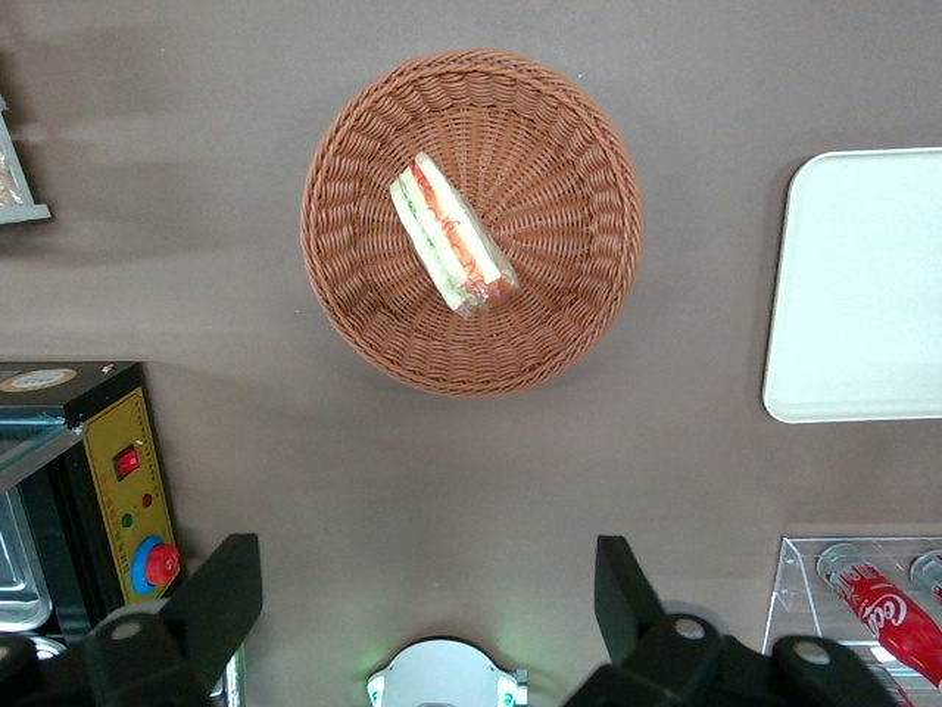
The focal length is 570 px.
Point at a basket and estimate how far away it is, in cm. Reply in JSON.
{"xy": [560, 326], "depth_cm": 54.2}
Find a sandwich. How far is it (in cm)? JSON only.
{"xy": [452, 237], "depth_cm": 44.7}
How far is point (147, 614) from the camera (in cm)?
11.0
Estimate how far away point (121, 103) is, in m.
0.512
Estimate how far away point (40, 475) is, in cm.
47.8
